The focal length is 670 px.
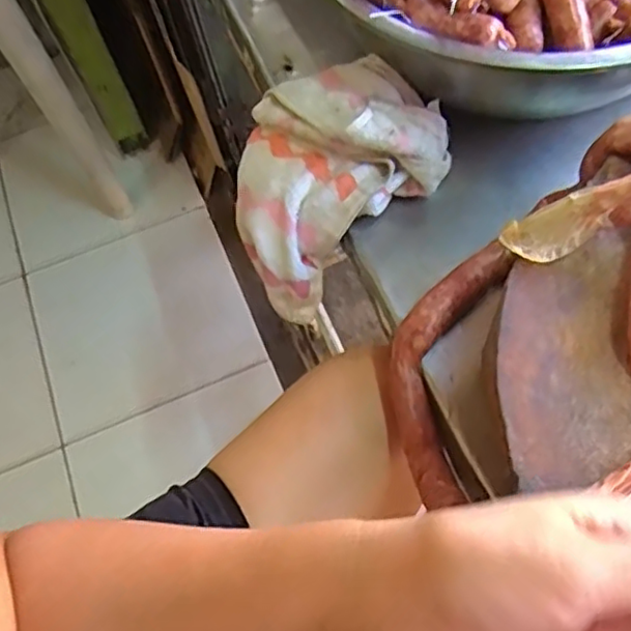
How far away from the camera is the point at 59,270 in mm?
1360

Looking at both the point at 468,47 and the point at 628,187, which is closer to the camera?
the point at 628,187

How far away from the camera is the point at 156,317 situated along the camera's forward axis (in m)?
1.263

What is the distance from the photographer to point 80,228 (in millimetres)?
1382

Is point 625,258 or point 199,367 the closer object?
point 625,258

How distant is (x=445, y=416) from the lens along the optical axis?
46.8 cm

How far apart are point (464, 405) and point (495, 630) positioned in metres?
0.250

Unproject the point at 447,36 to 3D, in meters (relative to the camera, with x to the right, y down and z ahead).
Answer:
(0.094, -0.200, 0.476)

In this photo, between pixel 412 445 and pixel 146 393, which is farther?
pixel 146 393

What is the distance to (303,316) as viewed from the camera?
0.565 m

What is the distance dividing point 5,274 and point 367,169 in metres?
1.111

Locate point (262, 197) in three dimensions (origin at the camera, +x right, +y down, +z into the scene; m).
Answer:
(-0.043, -0.095, 0.539)

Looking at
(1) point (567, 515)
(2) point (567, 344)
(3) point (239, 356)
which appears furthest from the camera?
(3) point (239, 356)

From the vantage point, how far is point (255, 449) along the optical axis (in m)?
0.500

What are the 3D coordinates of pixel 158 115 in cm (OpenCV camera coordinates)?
(-31.5, -40.0, 133.6)

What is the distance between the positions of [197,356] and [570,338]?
90.7 centimetres

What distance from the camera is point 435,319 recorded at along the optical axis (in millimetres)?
474

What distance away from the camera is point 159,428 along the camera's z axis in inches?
47.03

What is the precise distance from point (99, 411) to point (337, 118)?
0.871 meters

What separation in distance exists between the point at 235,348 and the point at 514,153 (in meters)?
0.710

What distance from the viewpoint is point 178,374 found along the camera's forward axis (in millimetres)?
1208

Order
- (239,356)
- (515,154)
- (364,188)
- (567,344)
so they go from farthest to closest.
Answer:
(239,356), (515,154), (364,188), (567,344)
